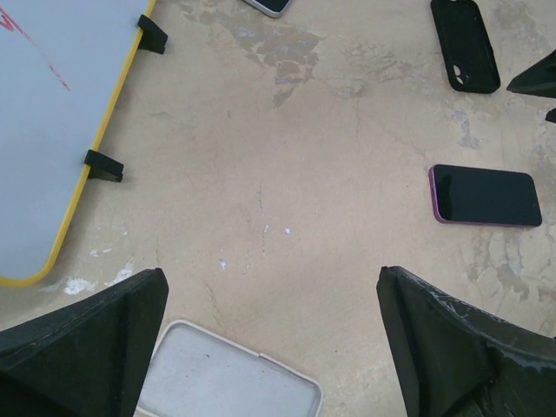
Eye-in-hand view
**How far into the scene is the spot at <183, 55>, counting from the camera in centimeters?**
40.2

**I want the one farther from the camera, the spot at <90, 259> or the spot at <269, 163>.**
spot at <269, 163>

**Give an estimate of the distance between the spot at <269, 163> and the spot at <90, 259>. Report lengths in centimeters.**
18.7

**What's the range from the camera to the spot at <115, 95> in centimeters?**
34.1

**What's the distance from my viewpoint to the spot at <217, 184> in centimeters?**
36.9

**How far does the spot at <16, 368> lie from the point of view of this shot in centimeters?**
7.2

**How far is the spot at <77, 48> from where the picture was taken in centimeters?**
31.0

